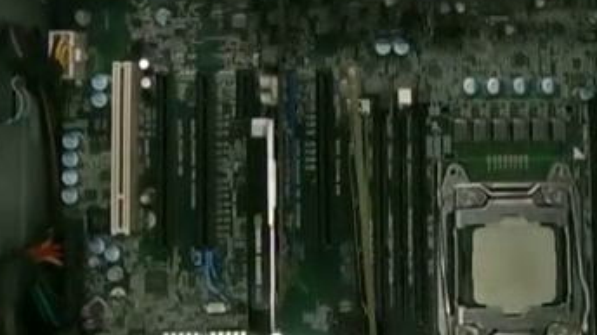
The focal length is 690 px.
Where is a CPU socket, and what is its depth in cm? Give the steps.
Pixel: (512, 287)
Endpoints: (437, 264), (578, 259)
Size in the image = sqrt((578 - 437)**2 + (264 - 259)**2) = 141 px
Real size ~ 7.3 cm
Distance = focal length * real size / size in the image = 690 * 7.3 / 141 = 35.7 cm
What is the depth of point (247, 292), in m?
0.350
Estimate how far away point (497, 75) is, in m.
0.362
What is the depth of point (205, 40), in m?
0.359
